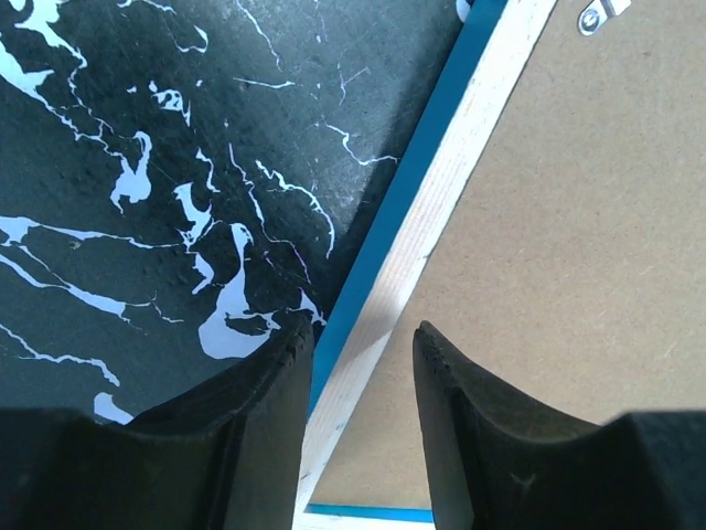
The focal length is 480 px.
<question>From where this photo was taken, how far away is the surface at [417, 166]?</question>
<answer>5.9 inches</answer>
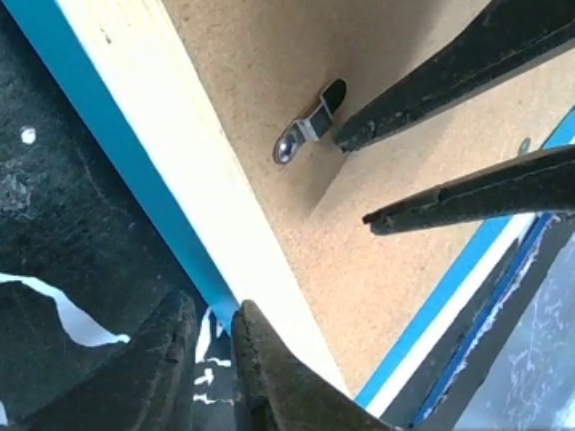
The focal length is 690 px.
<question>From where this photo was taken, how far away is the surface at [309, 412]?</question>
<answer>3.4 inches</answer>
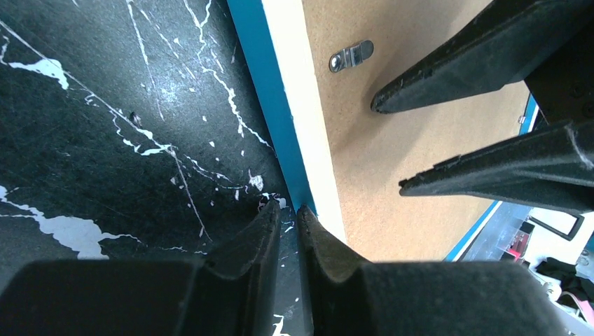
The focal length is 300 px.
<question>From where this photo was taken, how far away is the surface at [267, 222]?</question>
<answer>4.5 inches</answer>
